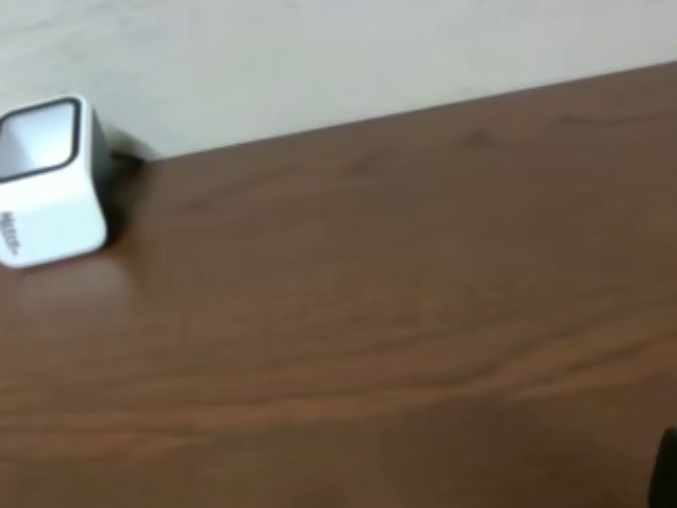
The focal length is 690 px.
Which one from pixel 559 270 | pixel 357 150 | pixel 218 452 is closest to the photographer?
pixel 218 452

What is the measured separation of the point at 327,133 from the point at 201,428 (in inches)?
12.89

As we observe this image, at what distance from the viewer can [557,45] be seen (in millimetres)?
574

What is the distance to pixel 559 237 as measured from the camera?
1.352 feet

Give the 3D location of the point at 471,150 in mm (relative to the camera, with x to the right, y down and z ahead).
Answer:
(99, -77, 520)

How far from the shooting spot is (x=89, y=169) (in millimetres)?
468

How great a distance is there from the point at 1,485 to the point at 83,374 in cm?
7.7

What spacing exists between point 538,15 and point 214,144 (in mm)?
293

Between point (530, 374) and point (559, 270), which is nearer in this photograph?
point (530, 374)

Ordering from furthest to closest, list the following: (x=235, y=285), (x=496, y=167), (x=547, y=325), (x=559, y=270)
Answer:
(x=496, y=167) > (x=235, y=285) > (x=559, y=270) > (x=547, y=325)

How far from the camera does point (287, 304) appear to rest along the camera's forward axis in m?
0.403

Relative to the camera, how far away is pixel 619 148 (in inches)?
19.05

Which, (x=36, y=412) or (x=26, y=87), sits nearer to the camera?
(x=36, y=412)

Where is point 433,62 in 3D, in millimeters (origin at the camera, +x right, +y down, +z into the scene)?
(79, -161, 578)

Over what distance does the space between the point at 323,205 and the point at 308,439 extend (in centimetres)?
21.4

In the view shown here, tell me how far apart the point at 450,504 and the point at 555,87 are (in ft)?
1.359

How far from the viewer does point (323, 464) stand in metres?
0.303

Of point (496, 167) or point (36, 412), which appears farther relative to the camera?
point (496, 167)

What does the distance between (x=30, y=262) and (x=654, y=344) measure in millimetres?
405

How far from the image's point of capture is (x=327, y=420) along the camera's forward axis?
324 millimetres

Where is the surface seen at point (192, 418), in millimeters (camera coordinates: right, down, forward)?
(-73, 82, 339)

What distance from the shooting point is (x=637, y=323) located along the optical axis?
1.121ft

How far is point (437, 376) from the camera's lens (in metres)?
0.335
